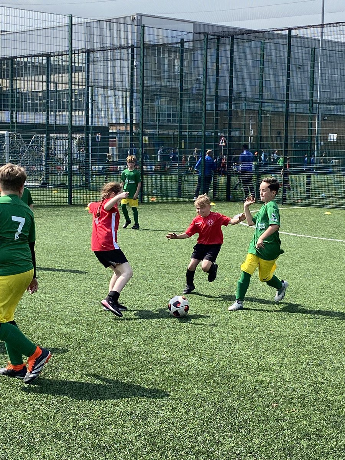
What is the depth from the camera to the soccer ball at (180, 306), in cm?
612.1
